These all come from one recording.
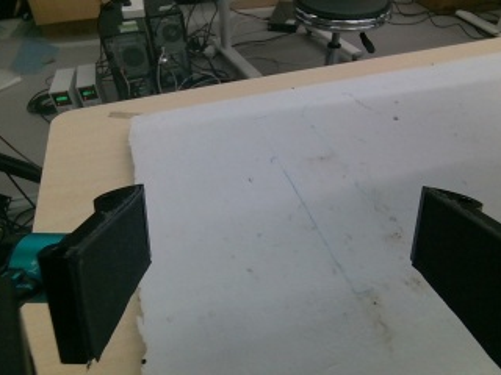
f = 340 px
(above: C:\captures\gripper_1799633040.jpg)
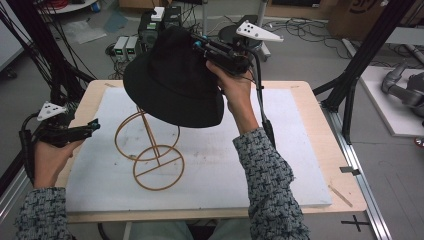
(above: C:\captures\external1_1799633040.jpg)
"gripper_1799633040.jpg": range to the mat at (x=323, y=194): 29.1 centimetres
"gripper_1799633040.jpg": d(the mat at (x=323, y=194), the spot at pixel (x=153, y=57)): 132.9 centimetres
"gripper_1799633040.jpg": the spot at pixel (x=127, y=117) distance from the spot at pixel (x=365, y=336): 34.3 centimetres
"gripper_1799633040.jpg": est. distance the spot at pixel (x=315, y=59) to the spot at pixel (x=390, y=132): 165.5 centimetres
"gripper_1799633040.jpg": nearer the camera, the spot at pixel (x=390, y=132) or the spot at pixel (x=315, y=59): The spot at pixel (x=390, y=132)
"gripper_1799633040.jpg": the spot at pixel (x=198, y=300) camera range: 22.7 centimetres
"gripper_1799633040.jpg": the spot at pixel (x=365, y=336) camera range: 20.8 centimetres
